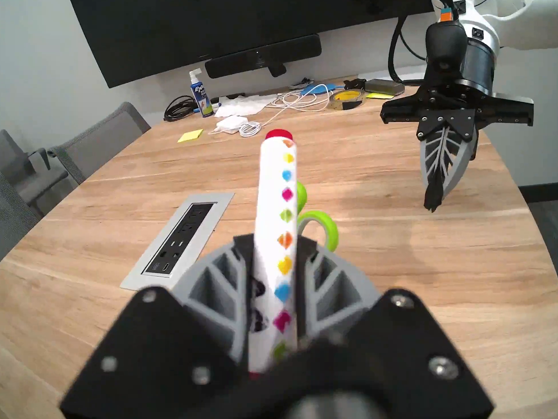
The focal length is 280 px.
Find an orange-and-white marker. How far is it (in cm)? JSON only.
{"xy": [272, 330], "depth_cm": 9.1}
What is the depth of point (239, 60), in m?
1.05
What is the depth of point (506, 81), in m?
0.97
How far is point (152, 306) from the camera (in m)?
0.07
